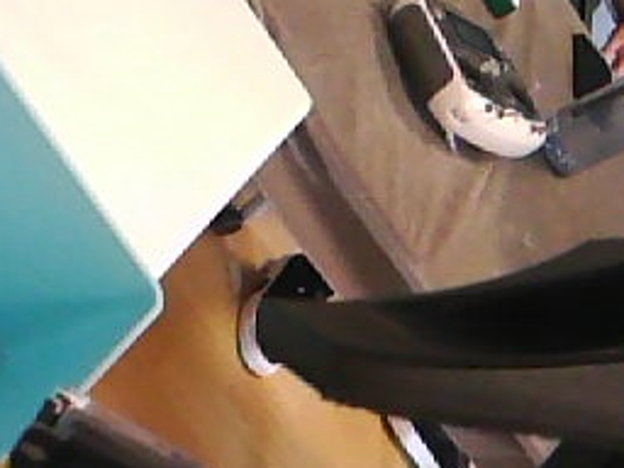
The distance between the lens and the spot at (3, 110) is 54.6 centimetres.
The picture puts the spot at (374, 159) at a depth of 104.7 centimetres.
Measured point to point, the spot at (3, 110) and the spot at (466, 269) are 64.0 centimetres apart.
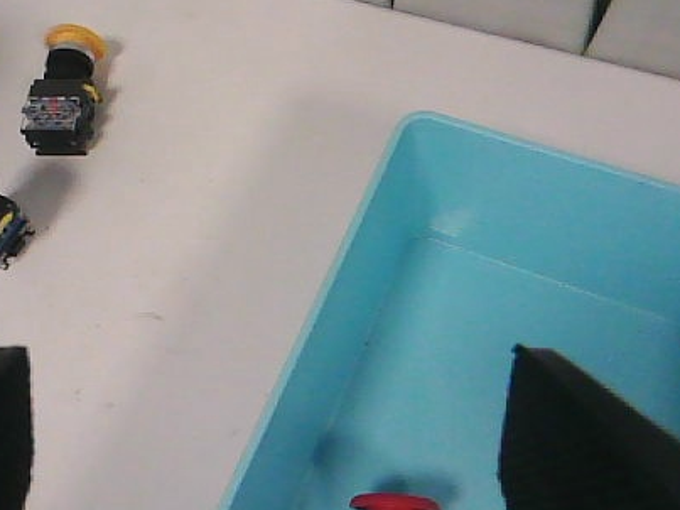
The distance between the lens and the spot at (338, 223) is 48.3 centimetres.
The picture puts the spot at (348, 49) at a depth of 54.4 centimetres.
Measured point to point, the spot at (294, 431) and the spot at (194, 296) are 12.9 centimetres apart.
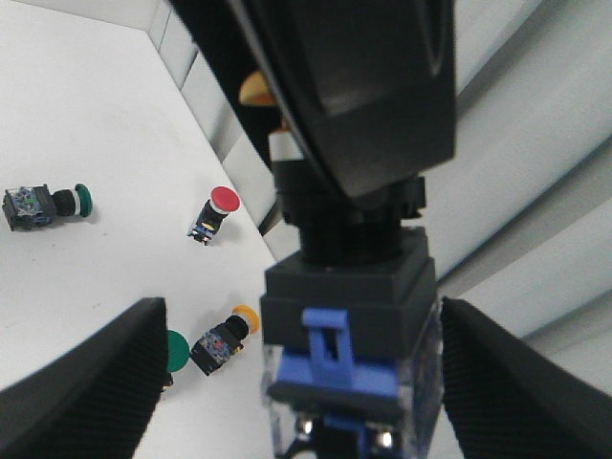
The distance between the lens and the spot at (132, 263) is 53.9 centimetres.
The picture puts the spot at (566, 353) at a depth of 41.5 centimetres.
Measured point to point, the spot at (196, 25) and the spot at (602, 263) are 38.6 centimetres apart.
